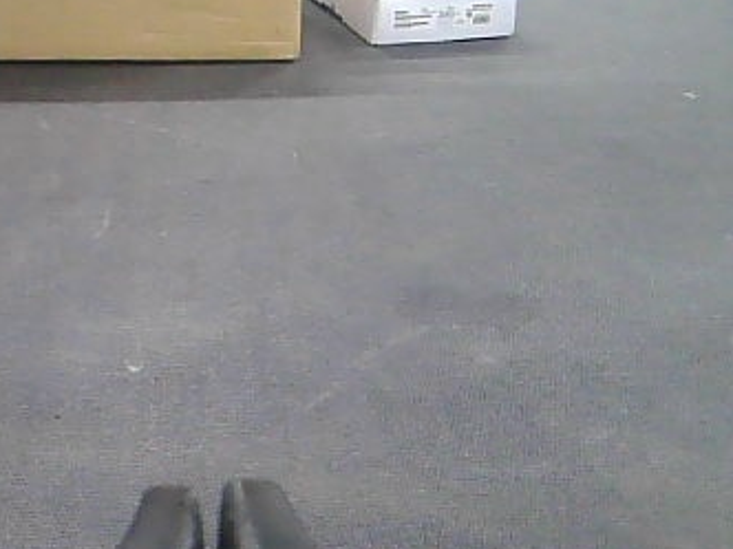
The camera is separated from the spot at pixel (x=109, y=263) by 57 cm.
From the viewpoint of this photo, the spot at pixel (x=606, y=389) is 47 cm away.
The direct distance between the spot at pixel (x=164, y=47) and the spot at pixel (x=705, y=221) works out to 50 cm.
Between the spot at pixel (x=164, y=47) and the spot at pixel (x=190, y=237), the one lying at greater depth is the spot at pixel (x=164, y=47).
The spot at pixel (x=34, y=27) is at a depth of 93 cm.
